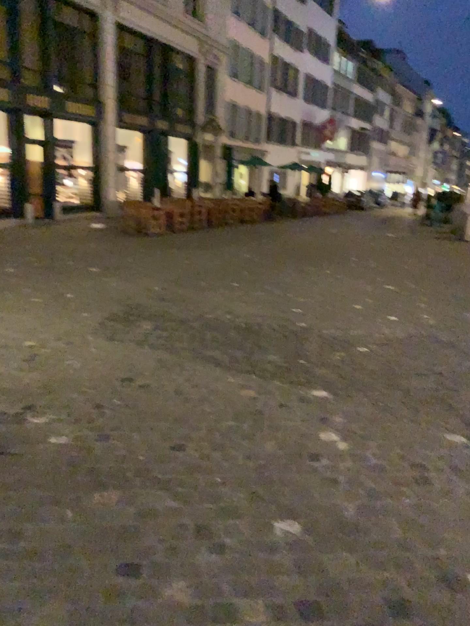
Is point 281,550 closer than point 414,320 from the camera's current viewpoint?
Yes

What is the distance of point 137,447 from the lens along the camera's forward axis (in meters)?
2.56

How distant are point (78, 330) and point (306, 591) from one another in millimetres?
3272

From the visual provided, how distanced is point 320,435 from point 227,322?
2118mm

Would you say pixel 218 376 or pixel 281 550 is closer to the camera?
pixel 281 550

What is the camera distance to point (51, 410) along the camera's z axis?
2941 millimetres

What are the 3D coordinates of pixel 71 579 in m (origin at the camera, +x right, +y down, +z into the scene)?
(-0.54, 0.90, 1.71)

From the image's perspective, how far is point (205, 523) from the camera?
2.00 meters

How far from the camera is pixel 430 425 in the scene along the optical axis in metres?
2.83

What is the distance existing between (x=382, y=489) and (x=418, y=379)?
4.55 feet

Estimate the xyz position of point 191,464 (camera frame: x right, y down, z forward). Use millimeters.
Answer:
(-199, 734, 2406)

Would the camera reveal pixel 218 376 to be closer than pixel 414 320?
Yes

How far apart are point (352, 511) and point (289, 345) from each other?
6.88ft

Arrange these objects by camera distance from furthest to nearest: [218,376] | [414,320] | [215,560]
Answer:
[414,320]
[218,376]
[215,560]

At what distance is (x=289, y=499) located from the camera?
7.09 ft

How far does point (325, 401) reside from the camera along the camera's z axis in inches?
123

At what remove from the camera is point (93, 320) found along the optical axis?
15.6 feet

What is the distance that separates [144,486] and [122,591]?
590mm

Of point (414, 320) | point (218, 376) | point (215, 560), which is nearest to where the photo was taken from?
point (215, 560)

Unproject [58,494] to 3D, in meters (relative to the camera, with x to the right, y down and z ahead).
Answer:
(-0.73, 0.78, 2.16)

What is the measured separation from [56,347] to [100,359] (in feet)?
1.56

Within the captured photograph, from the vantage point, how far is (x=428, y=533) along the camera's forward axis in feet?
6.46

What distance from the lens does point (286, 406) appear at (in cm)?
305
